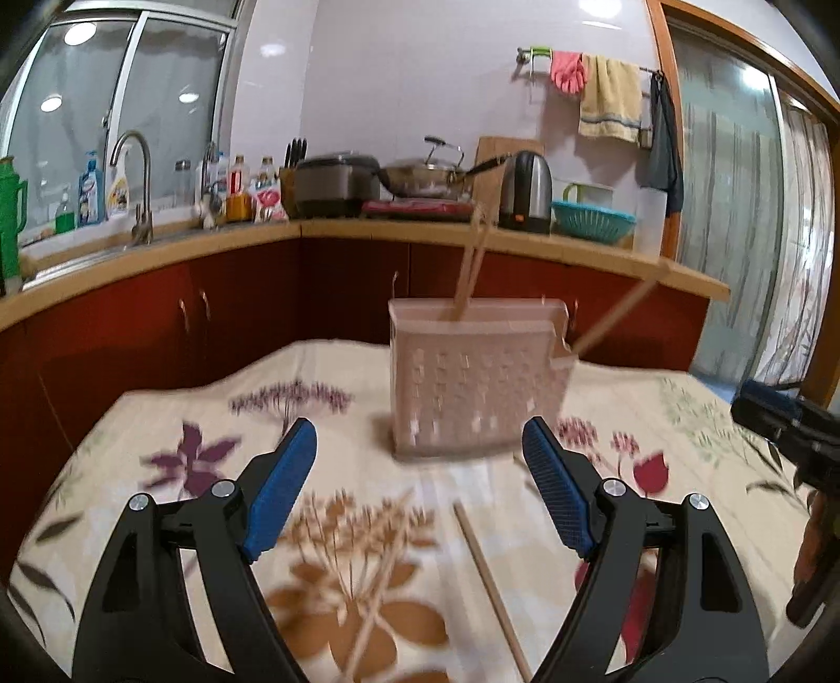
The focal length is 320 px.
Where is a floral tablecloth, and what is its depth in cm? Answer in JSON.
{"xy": [210, 421], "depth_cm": 32.3}
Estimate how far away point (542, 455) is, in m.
0.096
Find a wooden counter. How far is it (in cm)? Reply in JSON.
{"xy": [525, 242], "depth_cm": 63.3}
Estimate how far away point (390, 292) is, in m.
0.818
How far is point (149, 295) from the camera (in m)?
0.471
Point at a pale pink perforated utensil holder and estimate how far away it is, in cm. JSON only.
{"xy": [475, 379], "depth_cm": 27.0}
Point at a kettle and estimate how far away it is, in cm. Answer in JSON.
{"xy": [525, 192], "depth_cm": 73.0}
